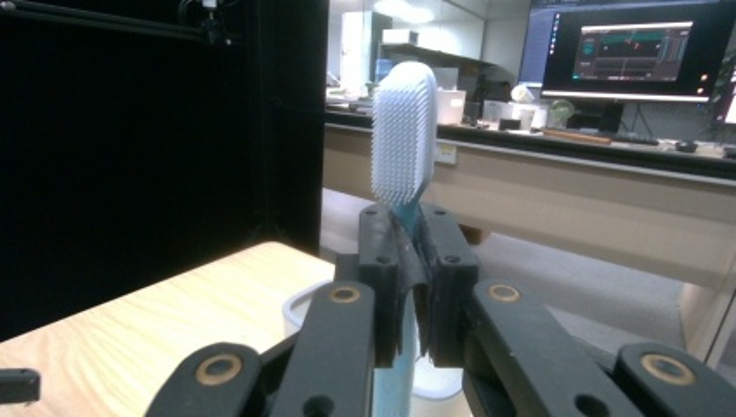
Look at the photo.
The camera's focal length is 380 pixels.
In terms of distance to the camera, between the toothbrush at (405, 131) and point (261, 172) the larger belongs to point (261, 172).
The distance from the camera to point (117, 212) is 4 feet.
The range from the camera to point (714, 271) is 4 feet.
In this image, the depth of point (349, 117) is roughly 4 feet.
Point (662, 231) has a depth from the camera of 4 feet.
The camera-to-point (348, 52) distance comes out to 15 feet.
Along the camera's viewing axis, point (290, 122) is 5 feet out.
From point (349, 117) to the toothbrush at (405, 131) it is 4 feet.
